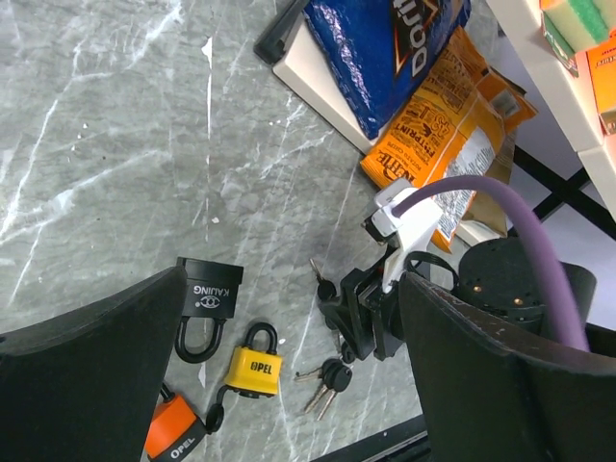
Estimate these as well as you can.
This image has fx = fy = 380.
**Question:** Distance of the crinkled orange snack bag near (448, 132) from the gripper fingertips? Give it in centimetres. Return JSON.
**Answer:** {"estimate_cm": 39.9}

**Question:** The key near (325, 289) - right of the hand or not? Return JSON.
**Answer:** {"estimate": true}

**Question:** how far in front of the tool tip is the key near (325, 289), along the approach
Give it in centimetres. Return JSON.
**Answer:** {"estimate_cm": 14.2}

